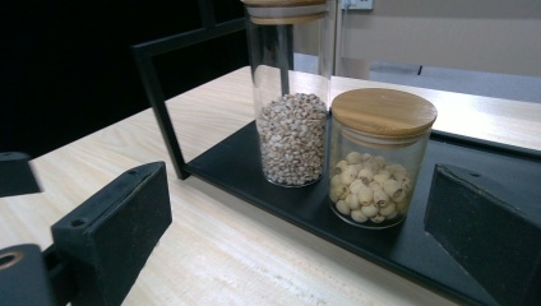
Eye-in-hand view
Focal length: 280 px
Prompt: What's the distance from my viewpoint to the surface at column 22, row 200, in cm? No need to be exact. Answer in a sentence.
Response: From the lens, the surface at column 22, row 200 is about 29 centimetres away.

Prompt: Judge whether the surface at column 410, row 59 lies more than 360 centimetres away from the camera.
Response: No

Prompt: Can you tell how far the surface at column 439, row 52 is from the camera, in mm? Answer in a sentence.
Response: The surface at column 439, row 52 appears at a camera distance of 1596 millimetres.

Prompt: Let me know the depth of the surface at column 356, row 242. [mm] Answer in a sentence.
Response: The surface at column 356, row 242 is at a depth of 203 millimetres.

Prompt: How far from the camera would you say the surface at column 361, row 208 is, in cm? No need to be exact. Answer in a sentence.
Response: From the viewpoint of this photo, the surface at column 361, row 208 is 22 centimetres away.

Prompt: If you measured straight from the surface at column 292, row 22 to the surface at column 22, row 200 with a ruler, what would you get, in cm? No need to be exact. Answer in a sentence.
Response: The actual distance between the surface at column 292, row 22 and the surface at column 22, row 200 is close to 33 centimetres.

